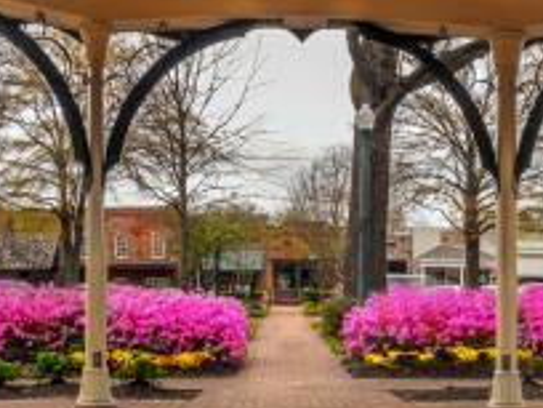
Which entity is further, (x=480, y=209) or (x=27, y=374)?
(x=480, y=209)

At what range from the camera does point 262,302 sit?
48.1 metres

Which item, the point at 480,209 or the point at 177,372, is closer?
the point at 177,372

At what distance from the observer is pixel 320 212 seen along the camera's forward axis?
2098 inches

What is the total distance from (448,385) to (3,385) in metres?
4.93

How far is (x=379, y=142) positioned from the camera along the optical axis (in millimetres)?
22484

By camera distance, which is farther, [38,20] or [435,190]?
[435,190]

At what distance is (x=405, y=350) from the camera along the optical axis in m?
16.7

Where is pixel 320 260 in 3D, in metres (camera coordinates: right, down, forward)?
(1.97, 2.24, 53.12)

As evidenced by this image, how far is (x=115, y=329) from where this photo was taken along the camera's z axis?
53.3 ft

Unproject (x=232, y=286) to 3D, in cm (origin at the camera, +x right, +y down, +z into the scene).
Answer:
(-179, 383, 6149)

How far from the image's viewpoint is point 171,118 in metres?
28.2

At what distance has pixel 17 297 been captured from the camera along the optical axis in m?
15.9

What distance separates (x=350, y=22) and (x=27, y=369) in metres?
6.63

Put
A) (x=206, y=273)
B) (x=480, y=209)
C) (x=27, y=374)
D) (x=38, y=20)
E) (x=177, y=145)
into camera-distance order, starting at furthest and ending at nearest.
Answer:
(x=206, y=273) → (x=480, y=209) → (x=177, y=145) → (x=27, y=374) → (x=38, y=20)

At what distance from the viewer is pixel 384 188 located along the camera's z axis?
886 inches

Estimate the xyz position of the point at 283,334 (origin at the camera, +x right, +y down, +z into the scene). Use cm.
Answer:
(24, 268, 2716)

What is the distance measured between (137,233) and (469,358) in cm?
4373

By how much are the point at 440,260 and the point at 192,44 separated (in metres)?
51.0

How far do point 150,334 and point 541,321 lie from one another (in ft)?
15.6

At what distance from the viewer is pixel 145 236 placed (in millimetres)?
61979

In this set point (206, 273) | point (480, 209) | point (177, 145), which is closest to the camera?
point (177, 145)

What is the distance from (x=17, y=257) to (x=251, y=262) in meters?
11.8
